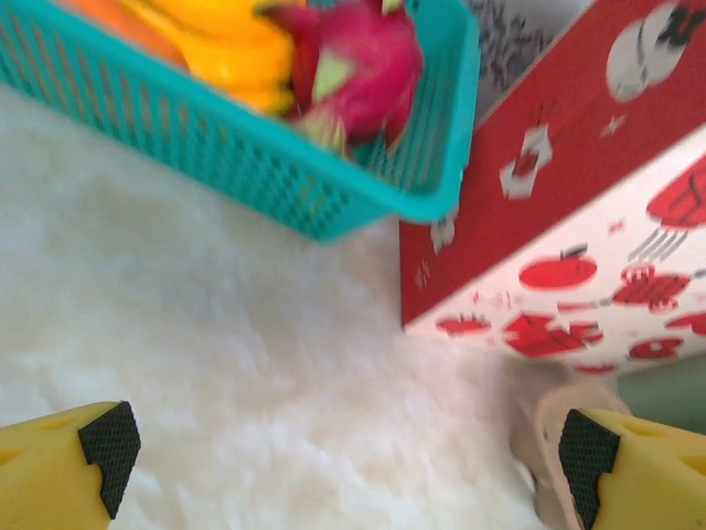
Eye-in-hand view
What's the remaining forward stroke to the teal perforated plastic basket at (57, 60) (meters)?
0.171m
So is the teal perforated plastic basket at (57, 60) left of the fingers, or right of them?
Left
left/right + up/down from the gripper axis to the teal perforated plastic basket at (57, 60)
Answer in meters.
Left by 0.148m, then up by 0.071m
